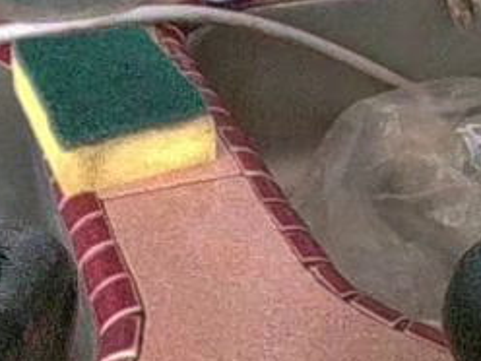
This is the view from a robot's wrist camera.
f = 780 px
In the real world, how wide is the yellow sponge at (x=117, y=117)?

72 millimeters

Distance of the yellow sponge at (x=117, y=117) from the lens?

322 millimeters

